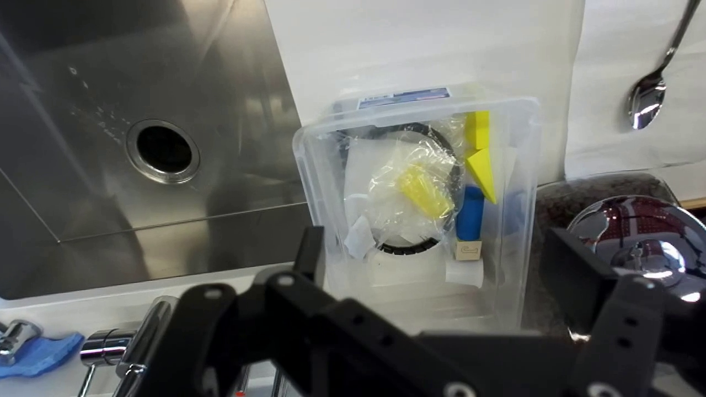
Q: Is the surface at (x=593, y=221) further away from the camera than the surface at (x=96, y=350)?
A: No
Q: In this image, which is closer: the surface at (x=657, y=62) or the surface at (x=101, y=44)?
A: The surface at (x=657, y=62)
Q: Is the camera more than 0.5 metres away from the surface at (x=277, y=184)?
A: Yes
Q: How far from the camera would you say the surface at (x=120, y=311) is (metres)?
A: 0.63 metres
